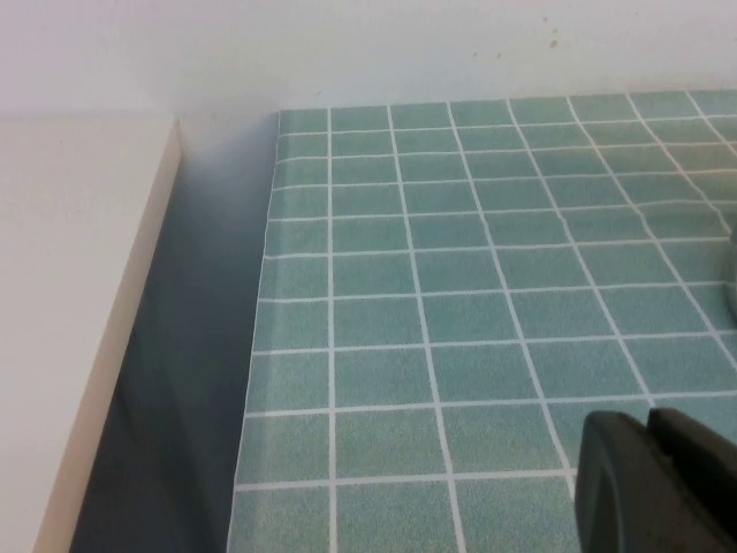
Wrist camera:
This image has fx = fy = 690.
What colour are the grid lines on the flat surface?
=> White
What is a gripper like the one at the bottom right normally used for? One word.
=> Grasping
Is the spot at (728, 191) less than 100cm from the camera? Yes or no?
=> Yes.
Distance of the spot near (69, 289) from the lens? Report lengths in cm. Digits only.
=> 42.4
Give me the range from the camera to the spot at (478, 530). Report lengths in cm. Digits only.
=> 28.8
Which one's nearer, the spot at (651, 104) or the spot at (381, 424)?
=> spot at (381, 424)
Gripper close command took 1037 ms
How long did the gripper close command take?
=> 1037 ms
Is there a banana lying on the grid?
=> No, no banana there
